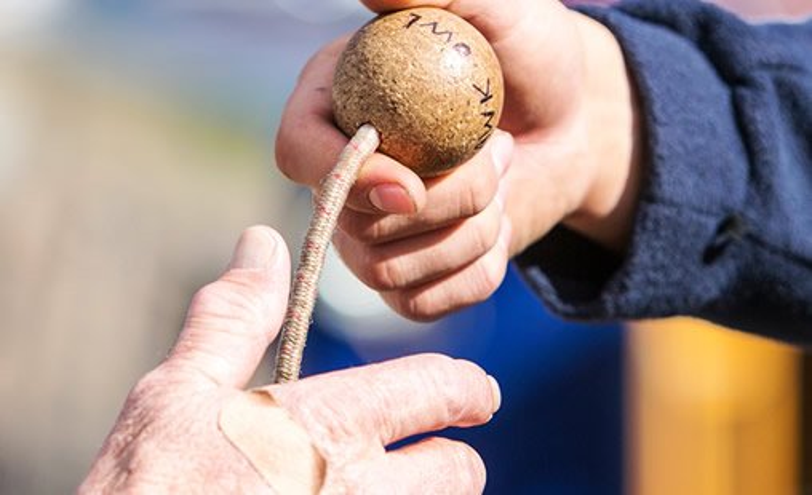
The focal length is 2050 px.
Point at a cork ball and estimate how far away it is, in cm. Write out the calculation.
Location: (421, 88)
Edge pixels: (347, 47), (494, 128)
Size in pixels = √((494 - 347)² + (128 - 47)²) = 168 px
True size ≈ 5.2 cm
Depth = focal length × true size / size in pixels = 2050 × 5.2 / 168 = 63.5 cm
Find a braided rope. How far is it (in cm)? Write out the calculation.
Location: (320, 249)
Edge pixels: (275, 380), (365, 125)
Size in pixels = √((365 - 275)² + (380 - 125)²) = 270 px
True size ≈ 7.9 cm
Depth = focal length × true size / size in pixels = 2050 × 7.9 / 270 = 60.0 cm
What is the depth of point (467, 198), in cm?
74.0
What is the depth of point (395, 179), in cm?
65.8
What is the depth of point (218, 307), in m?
0.605
